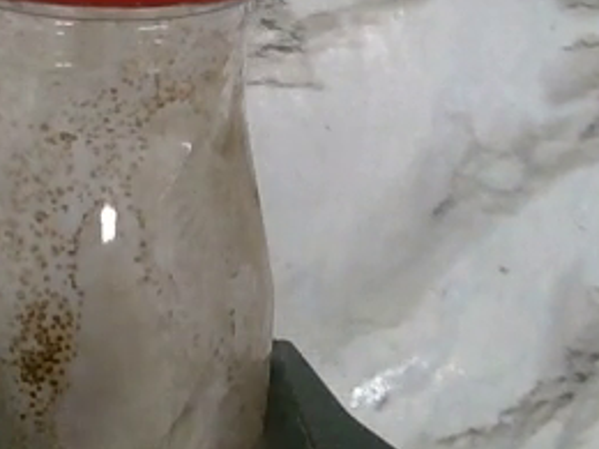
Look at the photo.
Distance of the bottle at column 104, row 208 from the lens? It's 9.3 cm away.
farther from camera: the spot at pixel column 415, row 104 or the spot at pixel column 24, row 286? I think the spot at pixel column 415, row 104.
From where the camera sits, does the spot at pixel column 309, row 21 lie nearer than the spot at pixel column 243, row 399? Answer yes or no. No
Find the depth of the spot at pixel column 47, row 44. 8.4 cm.
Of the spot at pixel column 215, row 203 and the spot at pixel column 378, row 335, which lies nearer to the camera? I'd say the spot at pixel column 215, row 203.
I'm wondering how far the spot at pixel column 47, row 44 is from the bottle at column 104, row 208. Estimated: 1.8 cm.
